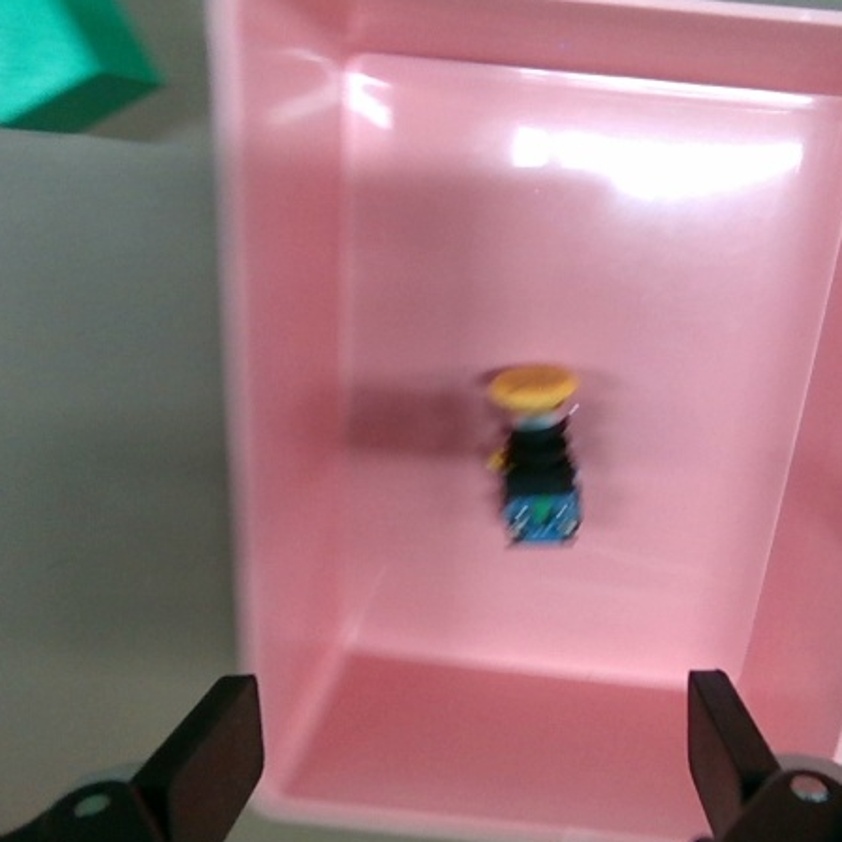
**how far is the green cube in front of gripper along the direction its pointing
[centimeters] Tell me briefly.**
Roughly 11.8 centimeters.

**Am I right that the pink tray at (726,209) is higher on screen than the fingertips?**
Yes.

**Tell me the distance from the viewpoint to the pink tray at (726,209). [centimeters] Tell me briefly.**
It's roughly 31.1 centimeters from the lens.

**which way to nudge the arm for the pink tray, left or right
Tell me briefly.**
That's right.

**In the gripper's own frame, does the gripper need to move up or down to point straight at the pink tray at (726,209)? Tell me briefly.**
The gripper should go up.

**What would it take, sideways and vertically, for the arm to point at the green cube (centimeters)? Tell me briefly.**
16.3 centimeters left and 18.3 centimeters up.

